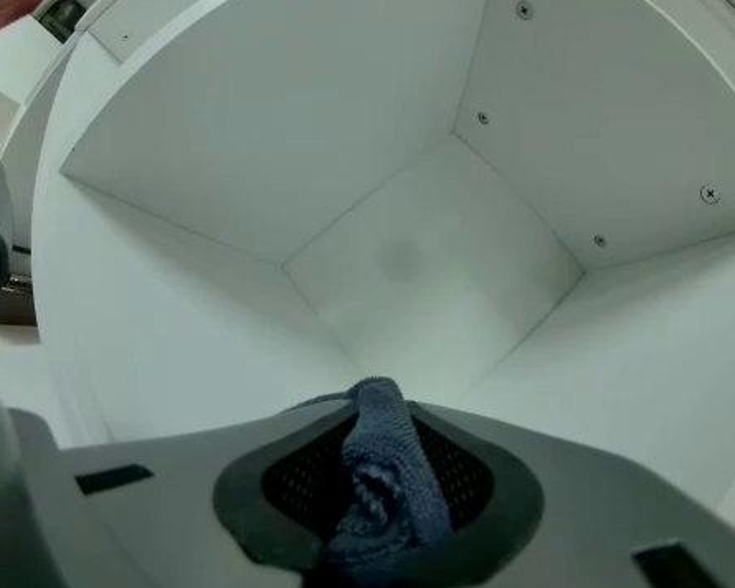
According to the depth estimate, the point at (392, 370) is 27.6 centimetres from the camera.
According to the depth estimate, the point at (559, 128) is 15.3 centimetres from the camera.
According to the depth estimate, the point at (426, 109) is 21.1 centimetres from the camera.
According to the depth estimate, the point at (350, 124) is 17.4 centimetres from the camera.
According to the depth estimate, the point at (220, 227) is 17.6 centimetres from the camera.
